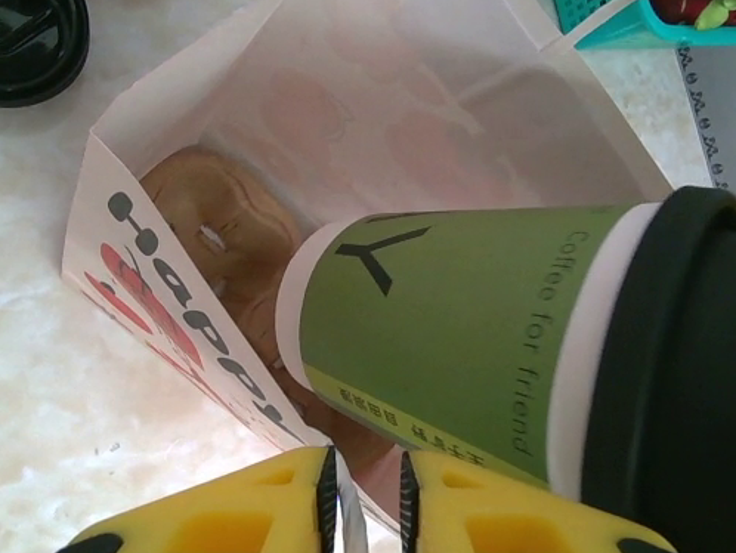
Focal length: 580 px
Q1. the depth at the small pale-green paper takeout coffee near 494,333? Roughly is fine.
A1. 0.12 metres

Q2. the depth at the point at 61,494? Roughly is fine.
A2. 0.32 metres

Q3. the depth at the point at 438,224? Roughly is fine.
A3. 0.15 metres

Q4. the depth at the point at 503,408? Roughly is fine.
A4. 0.12 metres

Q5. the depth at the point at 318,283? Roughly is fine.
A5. 0.17 metres

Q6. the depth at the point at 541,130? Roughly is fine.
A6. 0.19 metres

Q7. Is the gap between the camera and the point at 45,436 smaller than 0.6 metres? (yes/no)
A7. Yes

